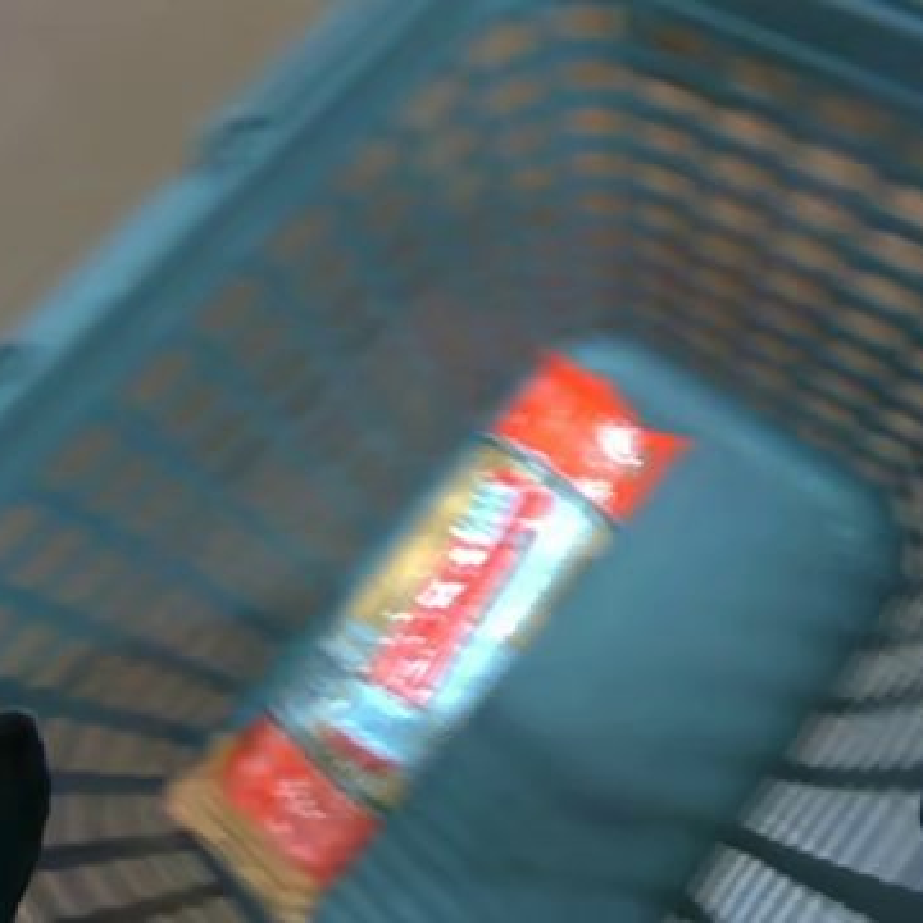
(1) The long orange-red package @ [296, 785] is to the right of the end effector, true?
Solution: No.
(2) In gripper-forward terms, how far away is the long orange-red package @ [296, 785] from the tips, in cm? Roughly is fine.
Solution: 23cm ahead.
